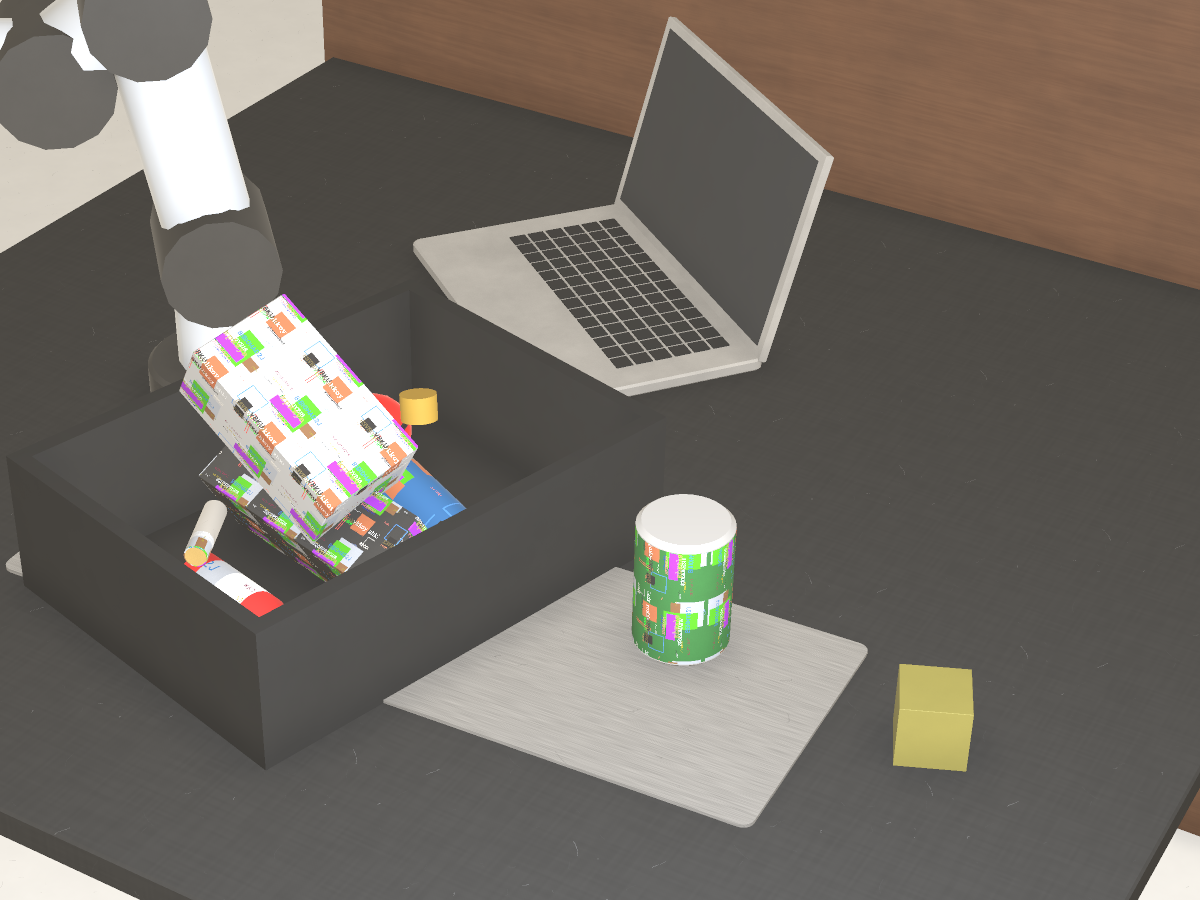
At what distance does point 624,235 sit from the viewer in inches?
91.00

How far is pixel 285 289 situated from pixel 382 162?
0.28 m

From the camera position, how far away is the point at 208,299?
6.453ft

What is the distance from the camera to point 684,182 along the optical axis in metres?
2.25

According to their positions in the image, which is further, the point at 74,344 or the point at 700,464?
the point at 74,344

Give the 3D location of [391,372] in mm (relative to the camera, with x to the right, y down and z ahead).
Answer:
(-178, -66, 2018)

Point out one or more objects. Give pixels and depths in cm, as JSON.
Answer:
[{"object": "battery", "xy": [205, 533], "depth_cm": 178.8}, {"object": "can", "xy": [683, 579], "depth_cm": 171.3}]

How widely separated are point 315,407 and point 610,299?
515 mm

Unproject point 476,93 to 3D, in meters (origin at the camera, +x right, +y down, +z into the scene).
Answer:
(-0.136, -0.392, 2.603)

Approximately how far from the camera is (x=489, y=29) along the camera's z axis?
8.374 ft

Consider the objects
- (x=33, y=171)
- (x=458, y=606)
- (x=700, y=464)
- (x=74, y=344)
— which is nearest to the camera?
(x=458, y=606)

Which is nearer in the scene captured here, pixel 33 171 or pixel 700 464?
pixel 700 464

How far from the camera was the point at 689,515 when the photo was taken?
68.24 inches

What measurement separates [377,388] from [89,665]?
1.264ft

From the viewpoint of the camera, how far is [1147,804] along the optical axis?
1.65m

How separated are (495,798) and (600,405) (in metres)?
0.36

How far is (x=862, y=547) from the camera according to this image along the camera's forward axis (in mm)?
1899

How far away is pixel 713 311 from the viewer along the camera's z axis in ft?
7.18
